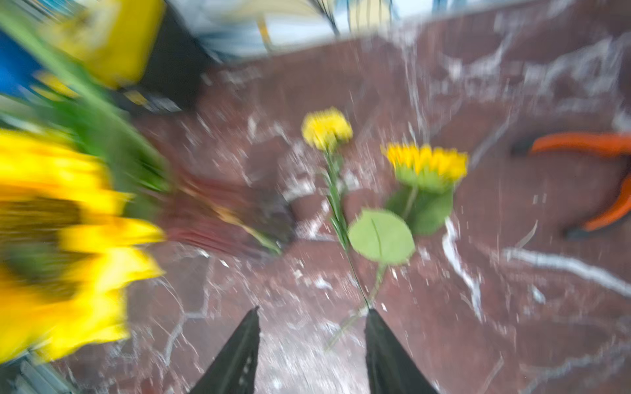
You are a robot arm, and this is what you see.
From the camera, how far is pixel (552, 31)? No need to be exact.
about 0.28 m
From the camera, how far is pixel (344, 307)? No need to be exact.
about 0.30 m
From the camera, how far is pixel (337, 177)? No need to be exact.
about 0.35 m
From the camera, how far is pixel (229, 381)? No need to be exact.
about 0.06 m
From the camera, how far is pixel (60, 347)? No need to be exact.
about 0.10 m
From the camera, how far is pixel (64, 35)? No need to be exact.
about 0.47 m
